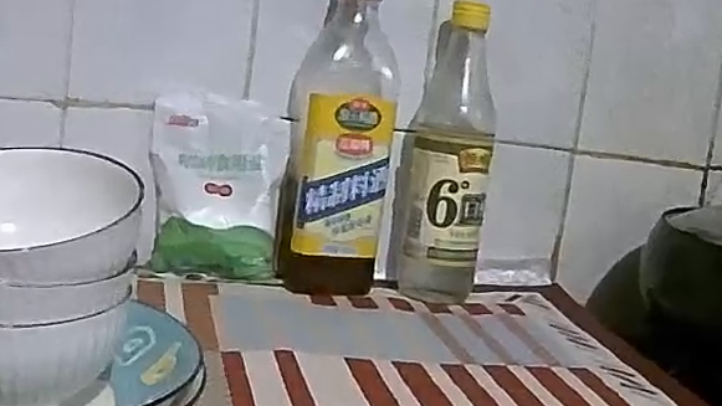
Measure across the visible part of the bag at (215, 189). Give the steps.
Actual size ~ 14.8 cm
Opposite edges: (210, 276), (221, 96)
Size in the image = sqrt((221 - 210)**2 + (276 - 96)**2) = 180 px
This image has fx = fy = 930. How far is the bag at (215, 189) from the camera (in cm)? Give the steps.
Distance = focal length * actual size / size in the image = 930 * 14.8 / 180 = 76.5 cm
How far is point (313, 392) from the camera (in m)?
0.546
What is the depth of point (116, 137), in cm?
75.0
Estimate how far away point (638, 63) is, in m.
0.812
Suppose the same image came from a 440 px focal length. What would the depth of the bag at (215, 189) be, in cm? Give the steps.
Distance = focal length * actual size / size in the image = 440 * 14.8 / 180 = 36.2 cm
